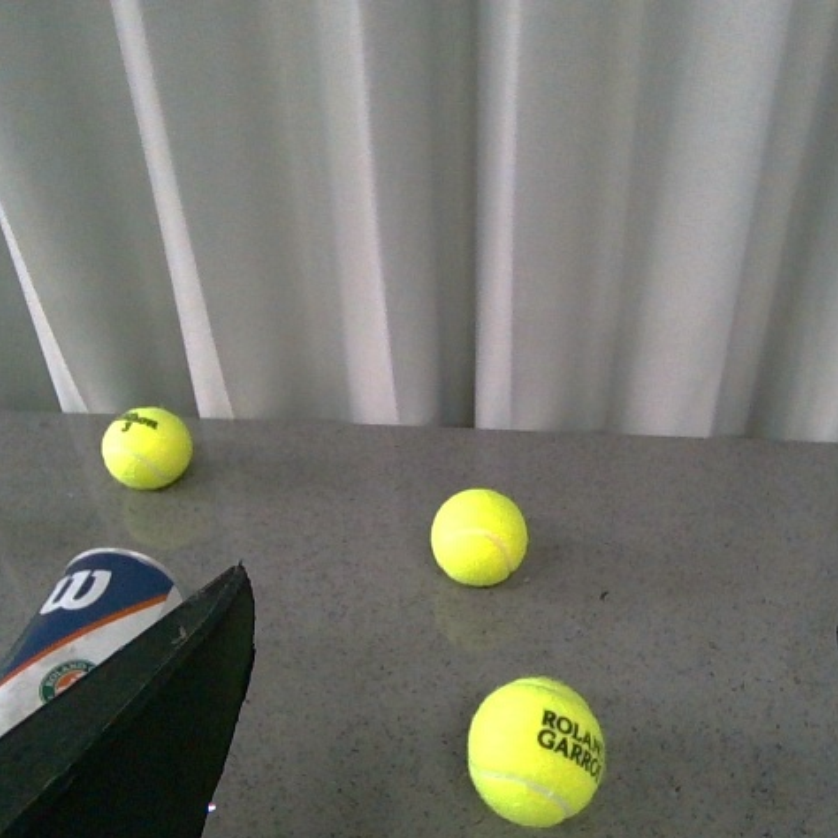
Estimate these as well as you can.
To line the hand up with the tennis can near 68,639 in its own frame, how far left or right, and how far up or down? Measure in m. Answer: Left 0.217m, down 0.199m.
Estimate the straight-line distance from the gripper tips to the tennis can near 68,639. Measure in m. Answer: 0.344m.
